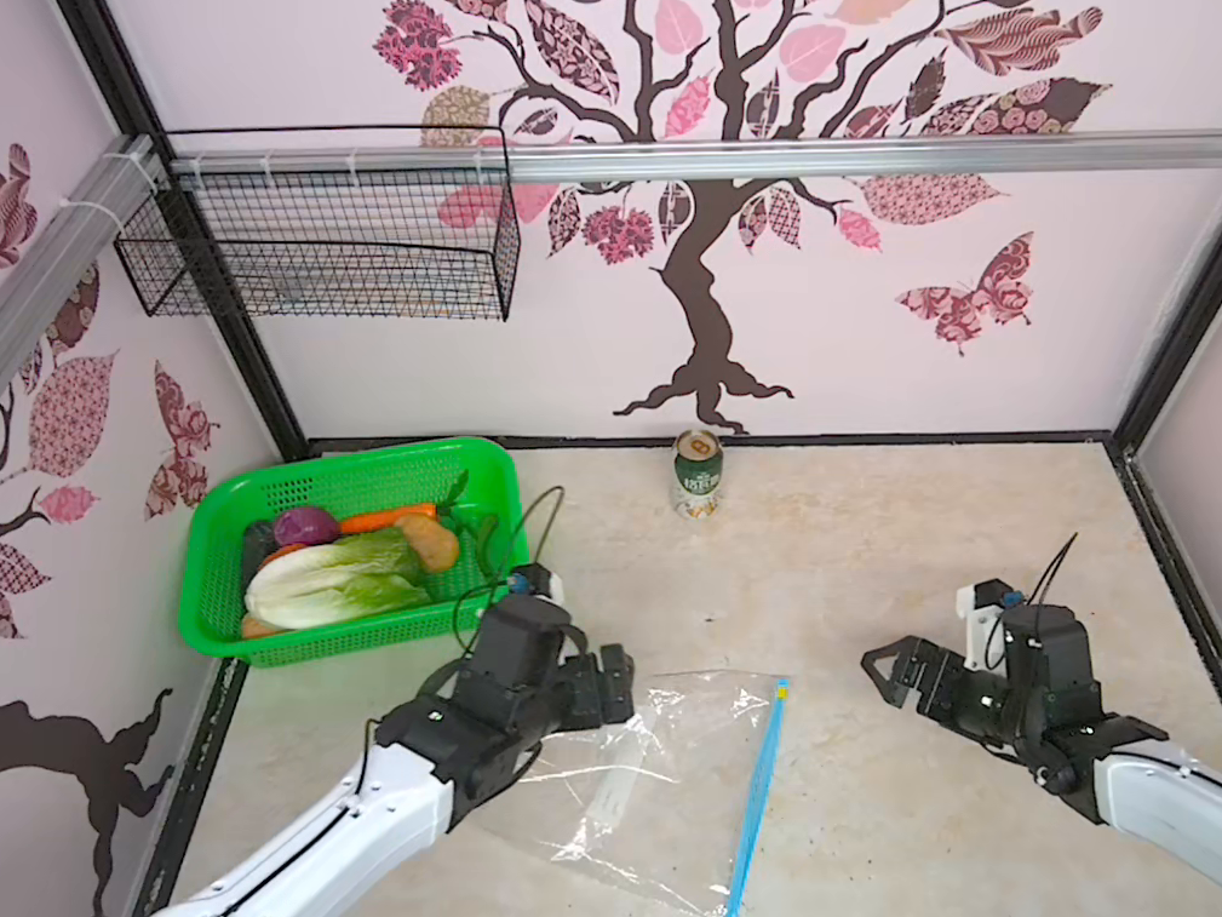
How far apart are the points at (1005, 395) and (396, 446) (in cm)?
83.2
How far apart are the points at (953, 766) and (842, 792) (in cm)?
12.5
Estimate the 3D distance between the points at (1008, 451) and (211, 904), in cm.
108.3
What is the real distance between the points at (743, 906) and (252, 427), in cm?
88.0
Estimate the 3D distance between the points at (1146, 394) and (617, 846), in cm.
90.9
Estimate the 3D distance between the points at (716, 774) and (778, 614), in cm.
21.7
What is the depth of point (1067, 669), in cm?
69.5
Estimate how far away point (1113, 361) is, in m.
1.204
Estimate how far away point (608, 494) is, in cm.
118.9
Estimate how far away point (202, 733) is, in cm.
102.6
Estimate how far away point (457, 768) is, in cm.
56.9
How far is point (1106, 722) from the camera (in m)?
0.679
